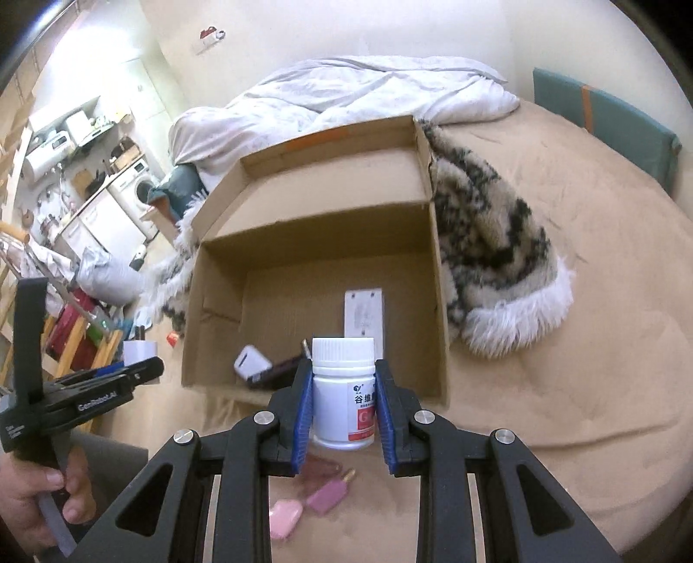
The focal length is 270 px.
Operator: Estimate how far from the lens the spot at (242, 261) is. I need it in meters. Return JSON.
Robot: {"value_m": 0.361}
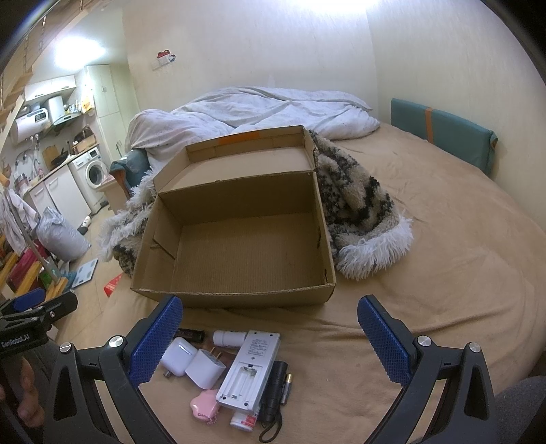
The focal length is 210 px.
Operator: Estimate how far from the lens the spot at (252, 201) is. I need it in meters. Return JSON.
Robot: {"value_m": 0.362}
